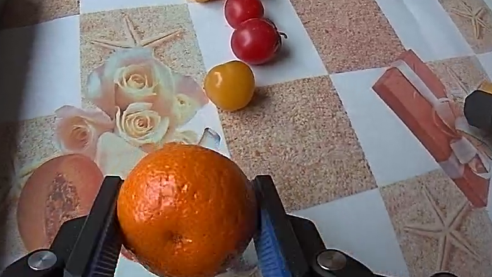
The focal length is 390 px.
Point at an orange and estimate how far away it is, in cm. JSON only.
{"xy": [185, 202], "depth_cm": 9.2}
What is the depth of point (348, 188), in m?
0.16
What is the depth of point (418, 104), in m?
0.19
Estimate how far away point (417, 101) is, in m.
0.19
